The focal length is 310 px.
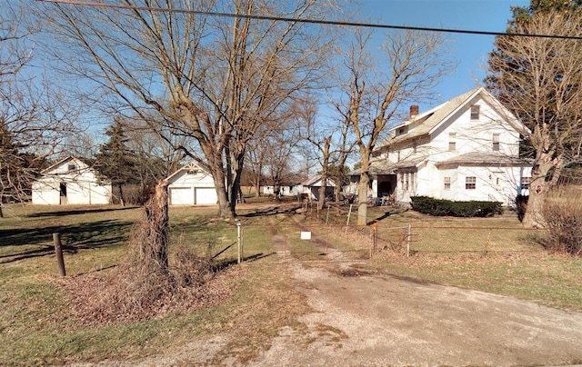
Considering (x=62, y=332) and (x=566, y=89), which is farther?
(x=566, y=89)

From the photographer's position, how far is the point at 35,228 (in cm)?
1850

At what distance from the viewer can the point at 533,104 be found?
48.9 feet

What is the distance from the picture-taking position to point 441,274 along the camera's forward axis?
8.28 metres

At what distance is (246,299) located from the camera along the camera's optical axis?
20.8 ft

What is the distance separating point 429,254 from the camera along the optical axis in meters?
10.3

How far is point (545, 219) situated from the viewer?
1048 cm

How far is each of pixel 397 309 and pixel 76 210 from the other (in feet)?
110

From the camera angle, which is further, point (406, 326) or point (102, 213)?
point (102, 213)

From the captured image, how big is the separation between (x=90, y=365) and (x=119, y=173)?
36.3 meters

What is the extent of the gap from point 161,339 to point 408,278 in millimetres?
5889

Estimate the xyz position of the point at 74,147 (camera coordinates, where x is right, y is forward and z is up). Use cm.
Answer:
(-634, 920, 105)

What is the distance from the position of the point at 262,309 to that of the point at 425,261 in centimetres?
591

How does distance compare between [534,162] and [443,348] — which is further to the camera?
[534,162]

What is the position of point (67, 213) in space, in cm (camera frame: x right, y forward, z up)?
(-1996, 2814, -264)

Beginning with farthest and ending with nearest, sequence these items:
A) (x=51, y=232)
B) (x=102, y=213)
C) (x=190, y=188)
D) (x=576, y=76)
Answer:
1. (x=190, y=188)
2. (x=102, y=213)
3. (x=51, y=232)
4. (x=576, y=76)

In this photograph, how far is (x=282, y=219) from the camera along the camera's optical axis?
21.3m

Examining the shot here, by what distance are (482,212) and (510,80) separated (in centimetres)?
879

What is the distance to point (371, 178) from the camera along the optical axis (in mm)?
34438

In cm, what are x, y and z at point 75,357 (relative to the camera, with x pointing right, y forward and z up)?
(-287, 418, -231)

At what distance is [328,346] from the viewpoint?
4.46 m

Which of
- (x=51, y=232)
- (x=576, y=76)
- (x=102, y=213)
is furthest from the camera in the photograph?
(x=102, y=213)

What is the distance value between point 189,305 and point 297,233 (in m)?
9.77
